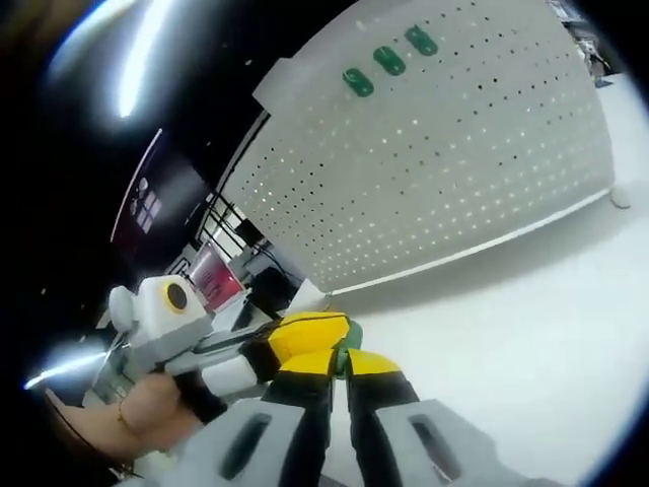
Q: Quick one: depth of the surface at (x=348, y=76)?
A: 0.209 m
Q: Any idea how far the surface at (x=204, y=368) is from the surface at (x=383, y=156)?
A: 0.302 m
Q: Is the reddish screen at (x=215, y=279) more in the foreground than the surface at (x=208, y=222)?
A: Yes
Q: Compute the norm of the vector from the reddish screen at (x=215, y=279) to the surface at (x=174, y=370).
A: 0.759 m
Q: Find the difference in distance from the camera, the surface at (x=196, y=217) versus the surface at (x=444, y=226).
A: 0.282 m
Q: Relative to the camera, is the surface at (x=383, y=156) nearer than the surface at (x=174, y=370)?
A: No
